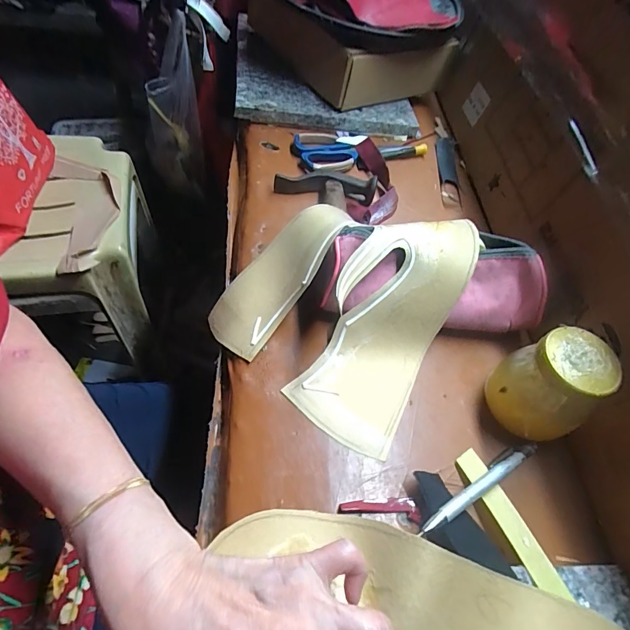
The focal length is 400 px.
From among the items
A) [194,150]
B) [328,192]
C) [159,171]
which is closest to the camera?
[328,192]

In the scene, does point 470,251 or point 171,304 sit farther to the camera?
point 171,304

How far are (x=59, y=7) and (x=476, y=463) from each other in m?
1.567

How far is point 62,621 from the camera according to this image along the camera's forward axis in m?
0.303

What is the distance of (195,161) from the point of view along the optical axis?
38.00 inches

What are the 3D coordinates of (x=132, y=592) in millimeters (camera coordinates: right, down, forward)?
(-85, 129, 184)

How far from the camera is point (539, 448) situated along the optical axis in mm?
324

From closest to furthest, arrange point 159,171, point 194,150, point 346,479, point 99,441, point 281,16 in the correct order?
point 99,441, point 346,479, point 281,16, point 194,150, point 159,171

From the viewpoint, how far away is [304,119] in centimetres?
54.6

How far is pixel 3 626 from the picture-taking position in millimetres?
237

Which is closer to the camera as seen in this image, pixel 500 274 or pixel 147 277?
pixel 500 274

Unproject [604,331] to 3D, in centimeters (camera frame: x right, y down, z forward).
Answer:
(23.4, 1.3, 32.0)

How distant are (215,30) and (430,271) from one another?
29.60 inches

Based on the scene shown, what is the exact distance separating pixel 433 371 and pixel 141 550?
26.5cm

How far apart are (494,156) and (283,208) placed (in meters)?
0.286

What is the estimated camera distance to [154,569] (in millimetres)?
191

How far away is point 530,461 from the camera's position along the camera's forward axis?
32.7 centimetres

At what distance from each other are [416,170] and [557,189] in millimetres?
190

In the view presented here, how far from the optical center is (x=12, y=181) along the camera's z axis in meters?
0.601

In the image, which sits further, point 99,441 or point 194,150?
point 194,150

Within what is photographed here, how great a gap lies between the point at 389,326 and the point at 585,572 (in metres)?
0.224

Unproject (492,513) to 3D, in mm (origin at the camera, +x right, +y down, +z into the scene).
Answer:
(129, 144, 288)

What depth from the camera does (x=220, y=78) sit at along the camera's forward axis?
0.798 metres
